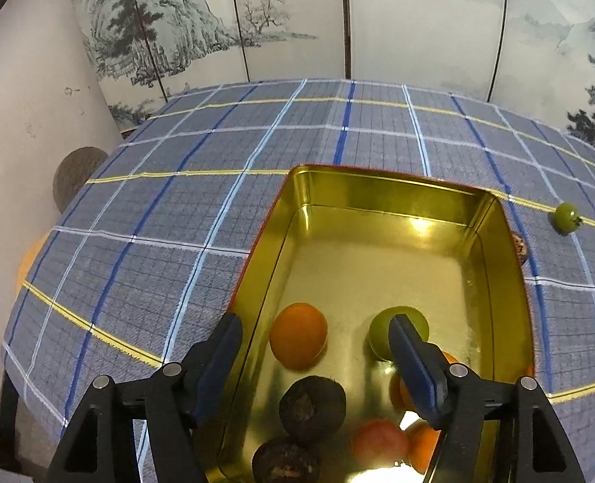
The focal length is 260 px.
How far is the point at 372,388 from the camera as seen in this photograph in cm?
14.4

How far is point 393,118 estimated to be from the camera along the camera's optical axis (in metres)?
0.348

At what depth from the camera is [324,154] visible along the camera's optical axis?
0.986ft

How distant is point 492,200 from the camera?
6.70 inches

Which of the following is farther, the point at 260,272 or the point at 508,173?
the point at 508,173

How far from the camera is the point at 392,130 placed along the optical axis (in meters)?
0.326

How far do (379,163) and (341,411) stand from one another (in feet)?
0.830

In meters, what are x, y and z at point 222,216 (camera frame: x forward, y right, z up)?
(0.255, -0.075, 0.025)

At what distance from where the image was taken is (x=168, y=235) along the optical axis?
249 millimetres

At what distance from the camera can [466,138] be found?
308 mm

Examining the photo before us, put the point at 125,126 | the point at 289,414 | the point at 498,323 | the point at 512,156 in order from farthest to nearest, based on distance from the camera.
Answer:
the point at 125,126, the point at 512,156, the point at 498,323, the point at 289,414

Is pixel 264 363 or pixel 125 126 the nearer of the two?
pixel 264 363

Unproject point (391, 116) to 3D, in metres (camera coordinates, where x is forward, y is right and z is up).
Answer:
(0.354, 0.142, 0.195)

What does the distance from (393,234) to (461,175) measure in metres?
0.138

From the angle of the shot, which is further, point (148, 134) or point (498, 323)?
point (148, 134)

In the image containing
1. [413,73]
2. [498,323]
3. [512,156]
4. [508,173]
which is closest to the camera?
[498,323]

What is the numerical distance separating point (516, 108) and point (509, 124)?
1.561ft

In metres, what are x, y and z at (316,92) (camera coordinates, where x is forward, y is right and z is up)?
(0.436, 0.031, 0.281)

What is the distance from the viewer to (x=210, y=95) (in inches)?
19.86

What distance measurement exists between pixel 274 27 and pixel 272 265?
3.194ft

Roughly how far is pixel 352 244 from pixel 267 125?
9.86 inches

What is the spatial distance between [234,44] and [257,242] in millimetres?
1120

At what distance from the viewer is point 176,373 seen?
0.071m
